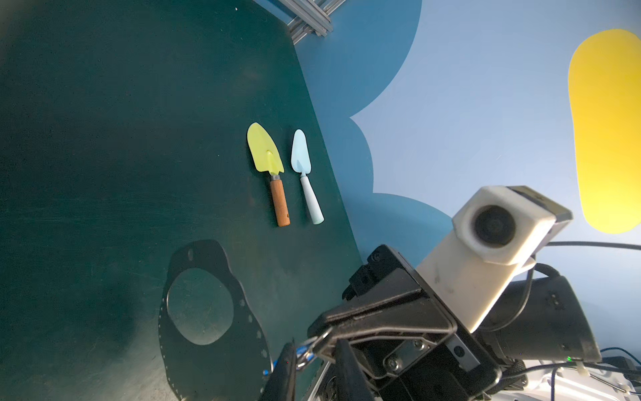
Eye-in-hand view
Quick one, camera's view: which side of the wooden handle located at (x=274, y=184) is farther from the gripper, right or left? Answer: Left
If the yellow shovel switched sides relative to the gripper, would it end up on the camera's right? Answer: Yes
